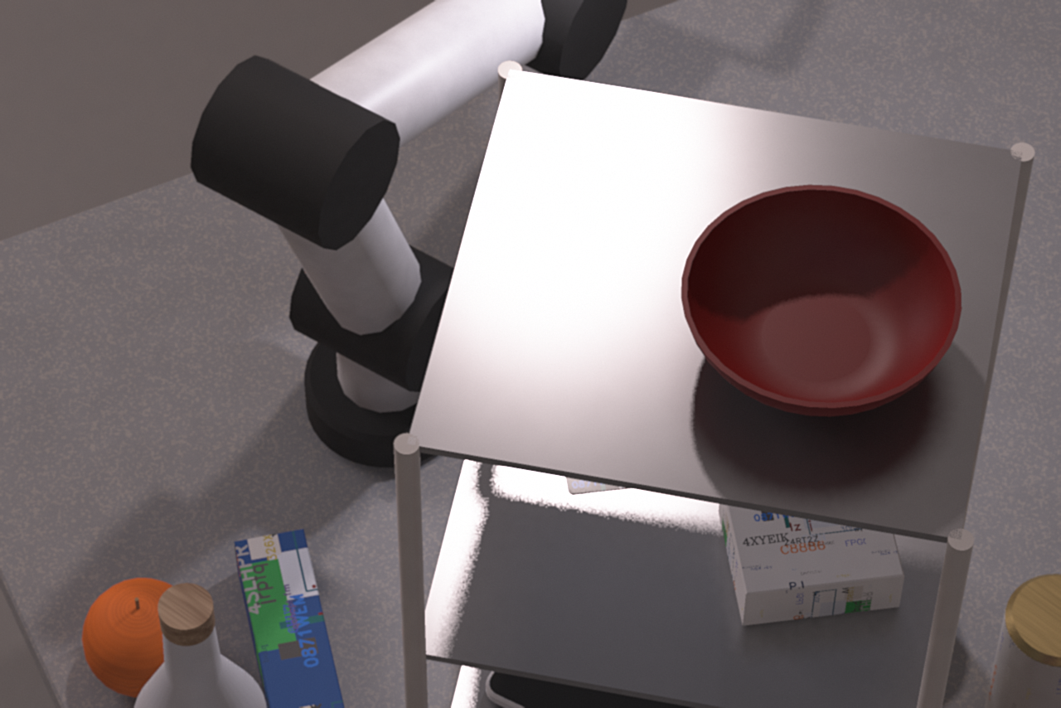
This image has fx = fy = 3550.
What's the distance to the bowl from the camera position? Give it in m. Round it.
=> 1.7 metres.
